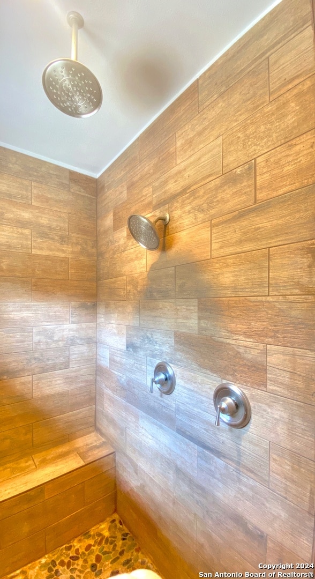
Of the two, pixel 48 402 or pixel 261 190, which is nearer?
pixel 261 190

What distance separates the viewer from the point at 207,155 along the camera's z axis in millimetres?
976

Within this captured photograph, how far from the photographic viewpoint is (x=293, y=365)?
703 millimetres

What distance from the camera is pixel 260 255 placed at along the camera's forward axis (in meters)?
0.79

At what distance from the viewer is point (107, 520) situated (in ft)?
4.84

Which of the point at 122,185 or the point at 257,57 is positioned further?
the point at 122,185

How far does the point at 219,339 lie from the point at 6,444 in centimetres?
148

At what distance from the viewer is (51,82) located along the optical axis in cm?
83

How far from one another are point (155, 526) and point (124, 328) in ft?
3.33

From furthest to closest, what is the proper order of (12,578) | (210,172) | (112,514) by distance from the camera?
(112,514) > (12,578) > (210,172)

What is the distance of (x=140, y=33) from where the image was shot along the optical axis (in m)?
0.89

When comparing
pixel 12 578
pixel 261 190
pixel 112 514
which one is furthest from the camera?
pixel 112 514

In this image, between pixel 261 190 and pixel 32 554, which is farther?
pixel 32 554

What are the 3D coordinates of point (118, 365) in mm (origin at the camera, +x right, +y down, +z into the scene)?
(-251, 489, 1520)

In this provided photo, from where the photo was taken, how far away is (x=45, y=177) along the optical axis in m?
1.62

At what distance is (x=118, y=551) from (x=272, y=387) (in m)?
1.37

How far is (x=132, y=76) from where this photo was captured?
3.44 feet

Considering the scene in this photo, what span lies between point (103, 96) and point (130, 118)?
0.59 feet

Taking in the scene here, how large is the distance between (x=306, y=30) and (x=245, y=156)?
350 mm

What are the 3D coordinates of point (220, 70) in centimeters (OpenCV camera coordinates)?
(25, -87, 94)

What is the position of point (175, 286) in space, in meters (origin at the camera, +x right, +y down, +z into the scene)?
(0.09, -0.02, 1.11)

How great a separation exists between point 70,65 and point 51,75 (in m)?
0.08

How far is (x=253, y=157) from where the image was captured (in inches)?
32.1
